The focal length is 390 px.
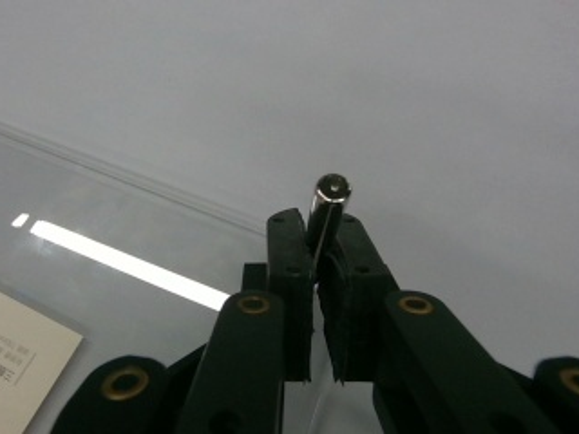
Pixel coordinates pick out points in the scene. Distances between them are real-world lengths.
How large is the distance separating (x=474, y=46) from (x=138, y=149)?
0.15 m

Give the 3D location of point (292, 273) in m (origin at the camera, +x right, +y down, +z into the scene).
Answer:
(0.000, 0.011, 0.079)

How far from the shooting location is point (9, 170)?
14.2cm

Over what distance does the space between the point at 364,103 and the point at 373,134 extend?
0.050ft

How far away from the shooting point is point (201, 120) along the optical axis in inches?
6.07

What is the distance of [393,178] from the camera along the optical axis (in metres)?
0.15

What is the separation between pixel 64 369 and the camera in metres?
0.11

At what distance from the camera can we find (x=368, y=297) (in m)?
0.08

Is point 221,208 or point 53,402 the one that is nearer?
point 53,402

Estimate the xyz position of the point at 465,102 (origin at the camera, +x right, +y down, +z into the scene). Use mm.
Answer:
(72, -47, 163)

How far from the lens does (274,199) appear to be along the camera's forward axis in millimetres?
140

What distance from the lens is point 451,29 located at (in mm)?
180

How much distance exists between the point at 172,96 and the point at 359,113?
0.08m

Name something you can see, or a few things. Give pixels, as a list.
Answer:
- metal pin (328, 210)

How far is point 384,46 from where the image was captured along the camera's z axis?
17.5 cm

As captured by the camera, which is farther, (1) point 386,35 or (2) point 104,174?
(1) point 386,35

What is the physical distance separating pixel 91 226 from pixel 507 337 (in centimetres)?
14.0

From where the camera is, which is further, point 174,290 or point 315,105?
point 315,105
